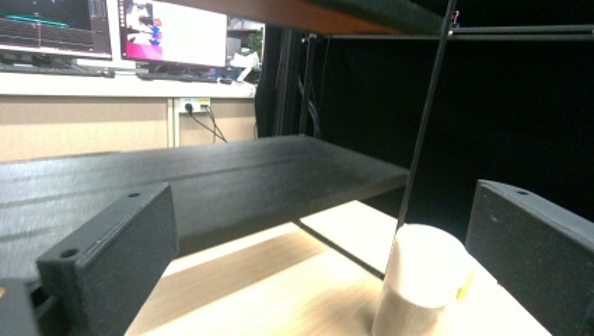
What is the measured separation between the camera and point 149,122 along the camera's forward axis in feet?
5.22

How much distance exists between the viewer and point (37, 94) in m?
1.27

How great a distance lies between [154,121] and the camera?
161.0 cm

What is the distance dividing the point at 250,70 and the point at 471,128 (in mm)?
1513

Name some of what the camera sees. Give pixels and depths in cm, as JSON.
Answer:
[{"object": "white-capped shaker", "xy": [422, 280], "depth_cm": 26.6}]

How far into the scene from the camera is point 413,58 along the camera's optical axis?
1.20 meters

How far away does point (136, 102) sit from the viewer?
5.009 feet

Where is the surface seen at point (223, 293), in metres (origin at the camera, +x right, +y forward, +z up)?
(-0.090, 0.372, -0.153)

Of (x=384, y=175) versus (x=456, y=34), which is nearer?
(x=384, y=175)

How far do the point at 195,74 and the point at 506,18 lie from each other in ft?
5.42

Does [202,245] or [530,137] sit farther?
[530,137]

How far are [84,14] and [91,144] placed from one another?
2.332ft

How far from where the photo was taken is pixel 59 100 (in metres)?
1.33

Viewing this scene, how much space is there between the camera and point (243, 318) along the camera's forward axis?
1.110 ft

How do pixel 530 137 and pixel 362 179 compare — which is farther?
pixel 530 137

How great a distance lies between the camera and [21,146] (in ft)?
4.24

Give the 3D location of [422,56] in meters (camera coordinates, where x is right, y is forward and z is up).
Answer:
(0.486, 1.173, 0.434)

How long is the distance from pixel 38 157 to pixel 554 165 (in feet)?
6.48
